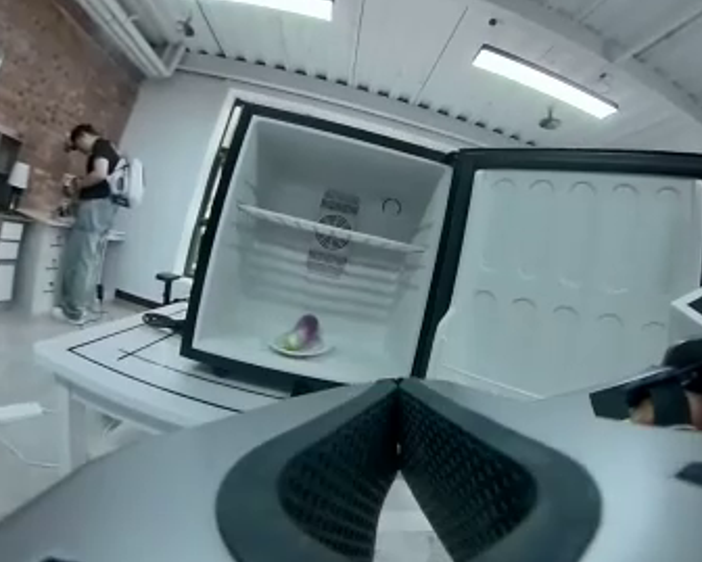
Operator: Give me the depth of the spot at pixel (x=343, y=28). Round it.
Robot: About 2.2m.
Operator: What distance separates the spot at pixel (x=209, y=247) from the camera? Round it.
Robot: I'd estimate 0.5m.
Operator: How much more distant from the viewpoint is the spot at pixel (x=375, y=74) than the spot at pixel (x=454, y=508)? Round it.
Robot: 2.7m, approximately.
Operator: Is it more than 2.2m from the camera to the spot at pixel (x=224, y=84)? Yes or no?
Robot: Yes.
